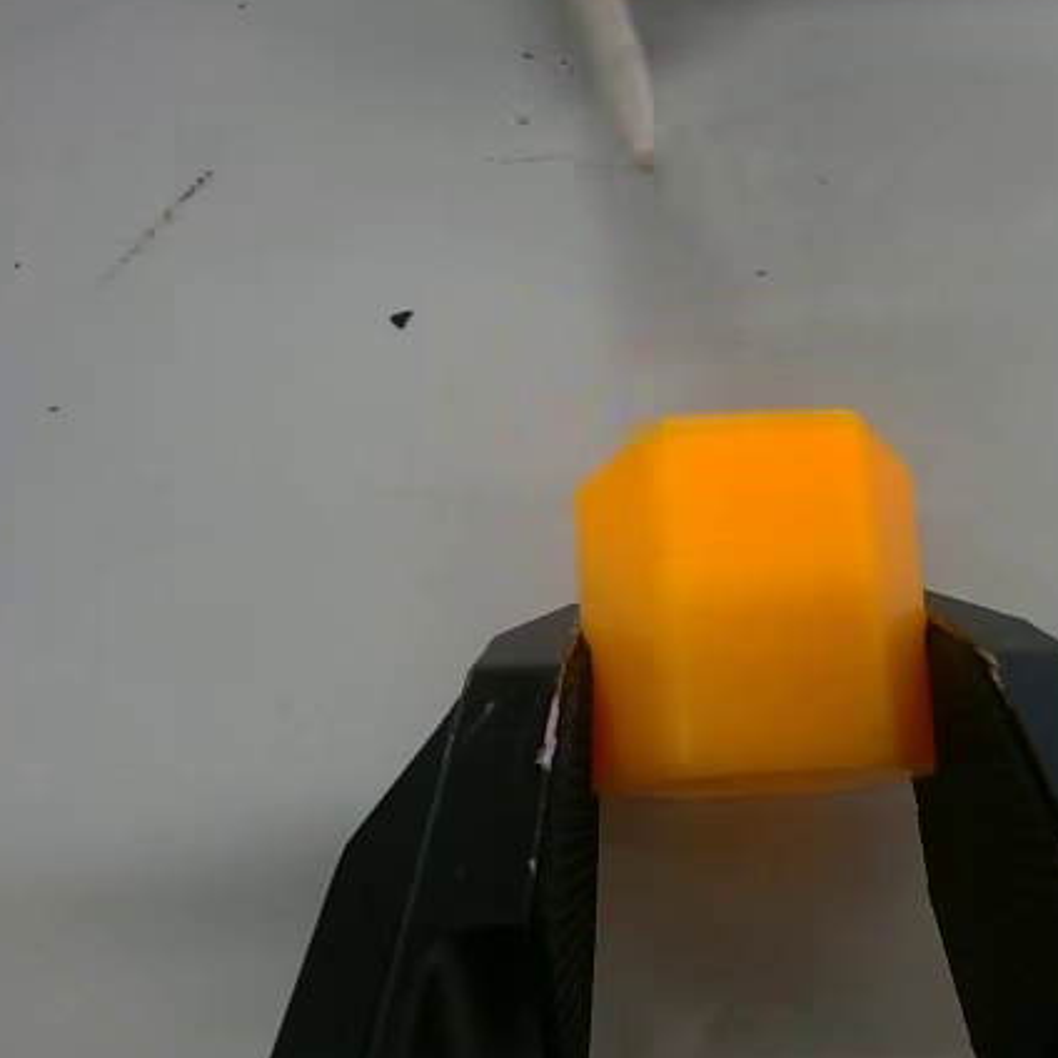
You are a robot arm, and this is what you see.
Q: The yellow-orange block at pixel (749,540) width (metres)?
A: I'd say 0.030 m.
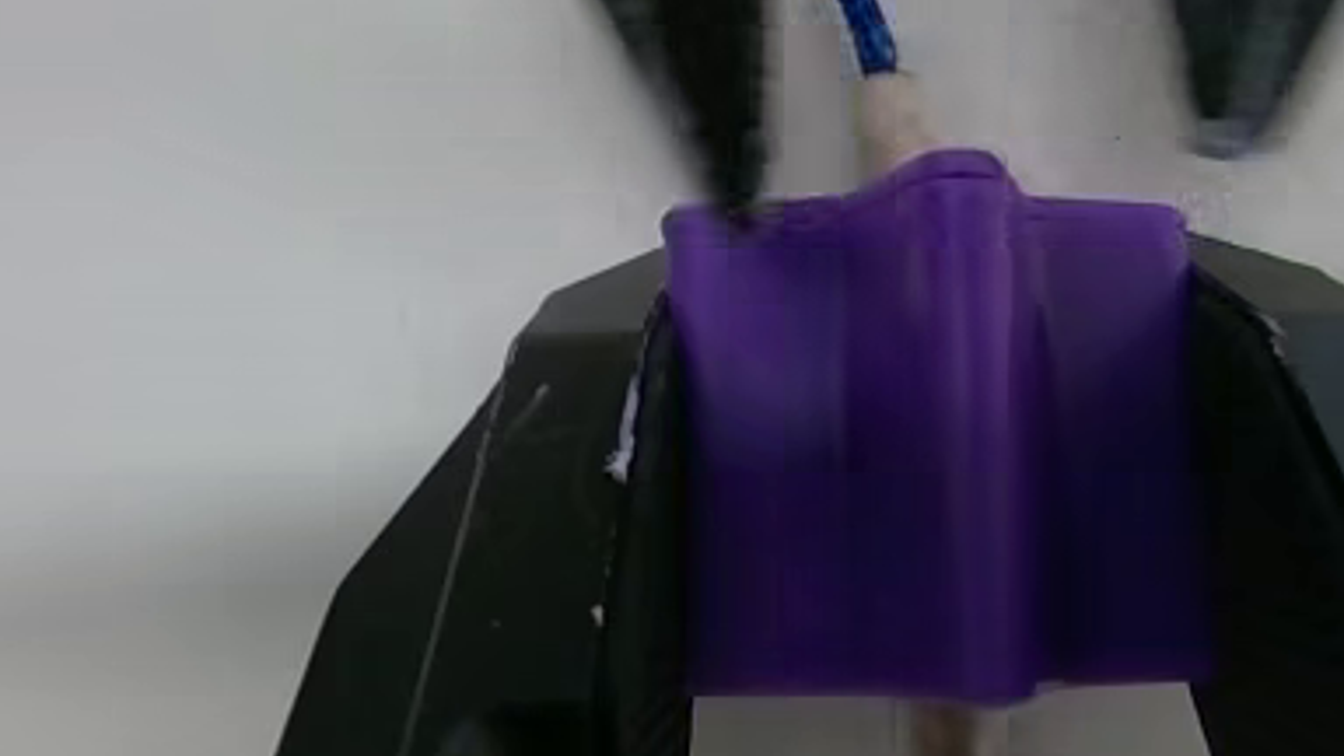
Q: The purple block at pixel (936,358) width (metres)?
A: I'd say 0.029 m.
